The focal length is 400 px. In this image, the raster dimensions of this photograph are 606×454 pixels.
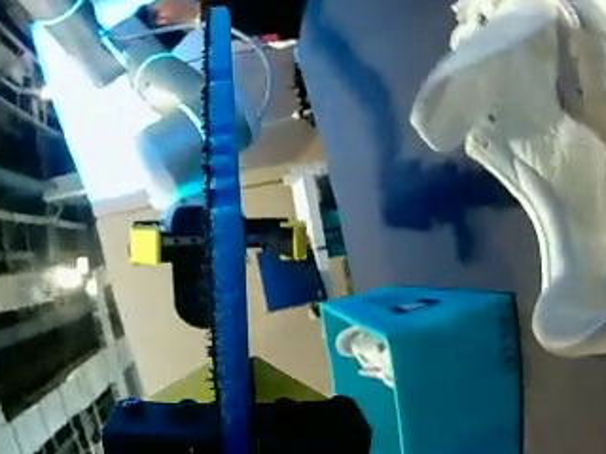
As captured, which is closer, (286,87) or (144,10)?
(144,10)

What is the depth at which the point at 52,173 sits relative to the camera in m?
5.824

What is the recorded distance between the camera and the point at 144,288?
2307 mm

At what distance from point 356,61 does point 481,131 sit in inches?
19.90

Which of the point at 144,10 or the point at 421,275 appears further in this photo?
the point at 144,10

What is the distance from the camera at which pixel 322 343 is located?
8.336 feet

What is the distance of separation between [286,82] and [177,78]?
1.723 metres

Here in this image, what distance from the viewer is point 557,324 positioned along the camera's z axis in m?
0.153

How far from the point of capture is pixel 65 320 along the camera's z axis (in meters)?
5.715

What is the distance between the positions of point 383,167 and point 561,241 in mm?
473

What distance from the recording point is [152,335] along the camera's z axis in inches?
92.78

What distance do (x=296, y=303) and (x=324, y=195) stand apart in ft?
1.742

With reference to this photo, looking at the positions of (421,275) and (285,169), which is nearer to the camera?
(421,275)

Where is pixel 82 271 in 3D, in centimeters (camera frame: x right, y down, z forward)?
(-391.2, 84.7, 637.4)

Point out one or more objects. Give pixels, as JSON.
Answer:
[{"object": "shoe", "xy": [588, 161]}, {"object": "insole", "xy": [222, 313]}]

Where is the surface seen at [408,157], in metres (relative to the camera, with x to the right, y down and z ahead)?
(0.149, -0.095, 0.545)

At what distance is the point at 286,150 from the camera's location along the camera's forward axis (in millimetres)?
2335

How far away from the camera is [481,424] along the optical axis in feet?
1.099
